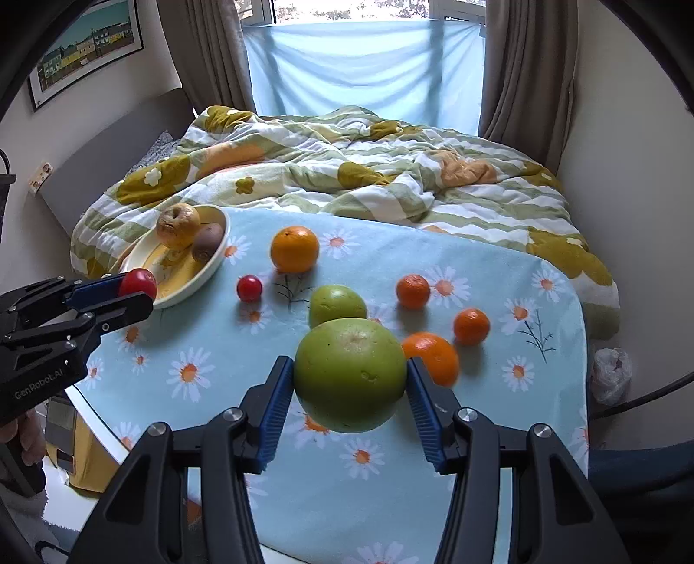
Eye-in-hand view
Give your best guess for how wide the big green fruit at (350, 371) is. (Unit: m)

0.047 m

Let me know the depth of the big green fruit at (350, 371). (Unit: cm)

9.8 cm

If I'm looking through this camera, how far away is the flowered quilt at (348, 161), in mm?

727 mm

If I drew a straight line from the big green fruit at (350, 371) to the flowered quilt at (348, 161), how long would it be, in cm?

76.3 cm

